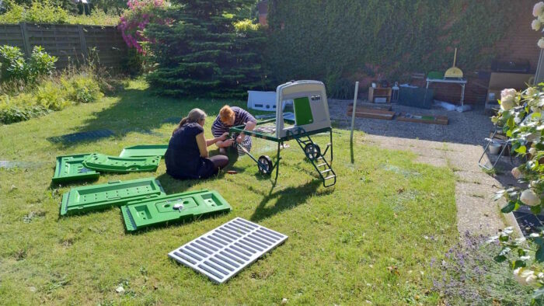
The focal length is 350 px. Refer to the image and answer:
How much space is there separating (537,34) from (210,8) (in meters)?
9.74

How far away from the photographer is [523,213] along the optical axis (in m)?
3.99

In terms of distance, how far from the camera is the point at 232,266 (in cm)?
323

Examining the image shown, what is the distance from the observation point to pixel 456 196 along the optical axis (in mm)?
4664

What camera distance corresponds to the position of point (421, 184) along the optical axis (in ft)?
16.5

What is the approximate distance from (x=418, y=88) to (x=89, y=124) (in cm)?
892

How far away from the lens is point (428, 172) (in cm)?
546

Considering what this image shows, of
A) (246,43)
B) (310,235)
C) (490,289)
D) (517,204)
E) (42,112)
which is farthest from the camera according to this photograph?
(246,43)

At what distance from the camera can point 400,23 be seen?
443 inches

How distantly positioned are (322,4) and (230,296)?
11.3m

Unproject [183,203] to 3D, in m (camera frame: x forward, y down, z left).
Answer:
(4.30, 0.62, 1.07)

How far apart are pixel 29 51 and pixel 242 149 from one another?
9.78m

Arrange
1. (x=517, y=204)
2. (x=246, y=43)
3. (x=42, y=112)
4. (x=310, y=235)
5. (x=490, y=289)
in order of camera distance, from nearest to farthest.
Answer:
1. (x=517, y=204)
2. (x=490, y=289)
3. (x=310, y=235)
4. (x=42, y=112)
5. (x=246, y=43)

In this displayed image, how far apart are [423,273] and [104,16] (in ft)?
60.7

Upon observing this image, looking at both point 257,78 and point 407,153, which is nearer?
point 407,153

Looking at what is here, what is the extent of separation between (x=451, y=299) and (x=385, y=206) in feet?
5.36

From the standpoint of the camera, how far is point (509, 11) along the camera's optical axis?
9984 millimetres

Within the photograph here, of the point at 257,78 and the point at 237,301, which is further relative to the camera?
the point at 257,78

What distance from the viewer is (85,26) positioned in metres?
13.2

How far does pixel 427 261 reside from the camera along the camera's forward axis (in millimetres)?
3318

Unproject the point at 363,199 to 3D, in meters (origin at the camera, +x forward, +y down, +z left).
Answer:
(4.58, 0.61, -1.18)

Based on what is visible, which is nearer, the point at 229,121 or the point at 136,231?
the point at 136,231

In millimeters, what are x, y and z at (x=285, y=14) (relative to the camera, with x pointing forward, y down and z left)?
(12625, -4947, -485)
